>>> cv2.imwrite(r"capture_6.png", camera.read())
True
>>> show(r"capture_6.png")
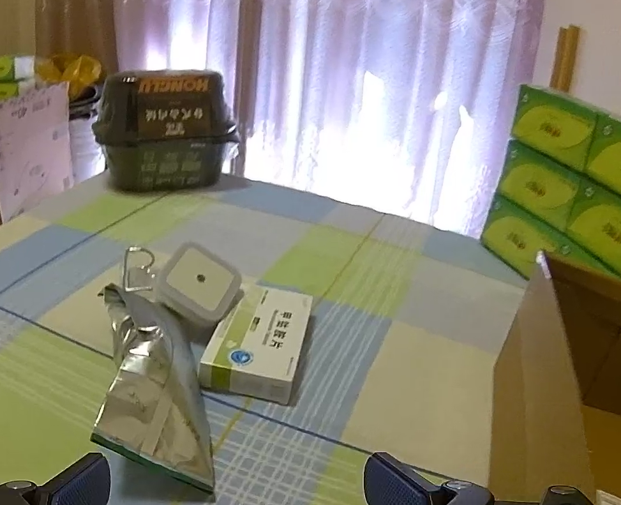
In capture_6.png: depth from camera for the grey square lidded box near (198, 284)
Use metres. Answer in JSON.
{"value_m": 0.386}
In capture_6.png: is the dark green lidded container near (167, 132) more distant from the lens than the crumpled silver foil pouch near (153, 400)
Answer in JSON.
{"value": true}
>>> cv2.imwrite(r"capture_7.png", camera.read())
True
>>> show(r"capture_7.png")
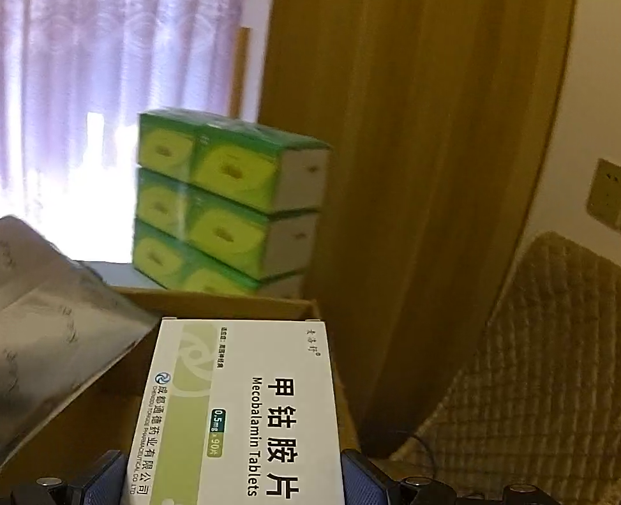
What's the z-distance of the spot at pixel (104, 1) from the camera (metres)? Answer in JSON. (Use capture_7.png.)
{"value_m": 1.233}
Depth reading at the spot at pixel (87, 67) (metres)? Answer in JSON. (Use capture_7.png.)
{"value_m": 1.306}
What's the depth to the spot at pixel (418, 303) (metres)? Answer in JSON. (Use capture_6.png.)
{"value_m": 0.498}
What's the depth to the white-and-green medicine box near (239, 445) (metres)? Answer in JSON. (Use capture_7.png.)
{"value_m": 0.129}
